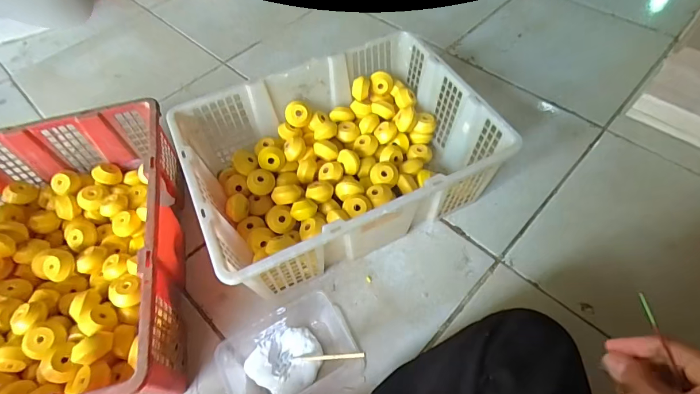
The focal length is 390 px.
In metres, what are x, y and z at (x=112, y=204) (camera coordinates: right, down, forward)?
(-0.407, 0.013, 0.665)

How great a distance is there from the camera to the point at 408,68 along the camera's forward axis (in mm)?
780

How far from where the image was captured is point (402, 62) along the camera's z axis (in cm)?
77.8

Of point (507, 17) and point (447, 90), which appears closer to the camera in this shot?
point (447, 90)

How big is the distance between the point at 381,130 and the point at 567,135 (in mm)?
406

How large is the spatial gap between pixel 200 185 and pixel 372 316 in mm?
336

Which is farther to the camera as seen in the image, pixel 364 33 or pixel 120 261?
pixel 364 33

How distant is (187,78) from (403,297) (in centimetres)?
76.2

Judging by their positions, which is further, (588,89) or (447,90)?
(588,89)

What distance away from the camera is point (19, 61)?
108.1cm

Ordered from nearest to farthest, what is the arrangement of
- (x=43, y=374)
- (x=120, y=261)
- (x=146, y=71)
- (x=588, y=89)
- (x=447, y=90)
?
(x=43, y=374)
(x=120, y=261)
(x=447, y=90)
(x=588, y=89)
(x=146, y=71)

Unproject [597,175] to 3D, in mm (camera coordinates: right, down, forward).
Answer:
(468, -41, 733)

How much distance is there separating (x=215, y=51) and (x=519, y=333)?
97.5cm

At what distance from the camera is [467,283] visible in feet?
2.083

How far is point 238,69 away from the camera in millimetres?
974

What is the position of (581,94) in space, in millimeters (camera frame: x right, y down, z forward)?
(507, -225, 849)

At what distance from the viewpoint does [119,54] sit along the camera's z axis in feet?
3.447

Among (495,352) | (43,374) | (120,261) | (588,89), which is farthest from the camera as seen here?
(588,89)

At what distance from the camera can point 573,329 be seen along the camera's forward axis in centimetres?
58.4

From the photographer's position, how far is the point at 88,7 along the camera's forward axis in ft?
3.838

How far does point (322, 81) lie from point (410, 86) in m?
0.184

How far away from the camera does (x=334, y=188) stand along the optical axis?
2.204 feet

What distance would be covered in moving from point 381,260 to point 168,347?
1.125ft
